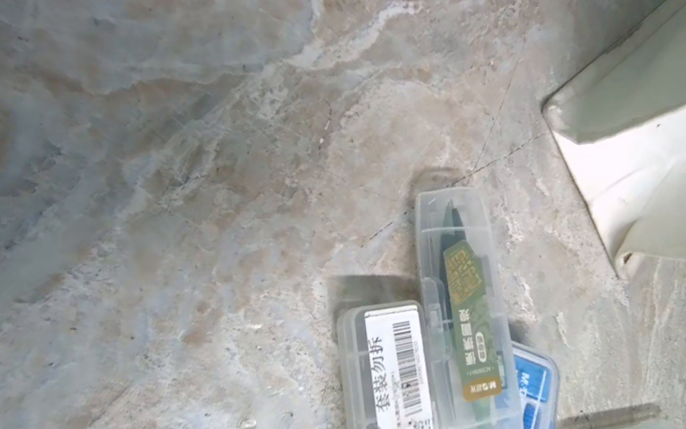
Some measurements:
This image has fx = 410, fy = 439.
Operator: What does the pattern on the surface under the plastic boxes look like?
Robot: It has a marble-like pattern of grey and brownish patches with pale veins.
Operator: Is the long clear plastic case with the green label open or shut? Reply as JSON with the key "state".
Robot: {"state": "shut"}
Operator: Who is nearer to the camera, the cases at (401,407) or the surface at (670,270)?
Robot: That would be the cases at (401,407).
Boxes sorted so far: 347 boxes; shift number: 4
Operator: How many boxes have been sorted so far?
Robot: 347 boxes
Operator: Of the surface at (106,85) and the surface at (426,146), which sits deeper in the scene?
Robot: The surface at (426,146) is the farther one.
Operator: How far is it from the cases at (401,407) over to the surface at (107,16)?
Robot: ~19.6cm
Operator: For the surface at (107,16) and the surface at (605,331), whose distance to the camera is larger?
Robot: It would be the surface at (605,331).
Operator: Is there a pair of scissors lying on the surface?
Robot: No, there isn't.
